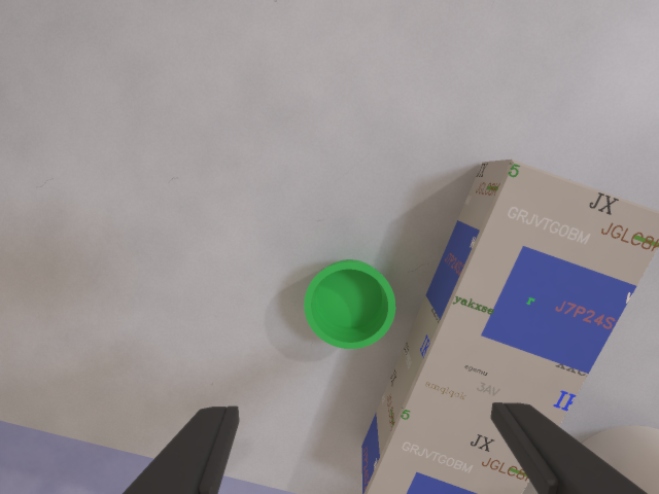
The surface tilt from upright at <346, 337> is 9°.
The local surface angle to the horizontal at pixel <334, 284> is 0°.
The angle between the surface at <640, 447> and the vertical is 6°.
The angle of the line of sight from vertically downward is 12°.
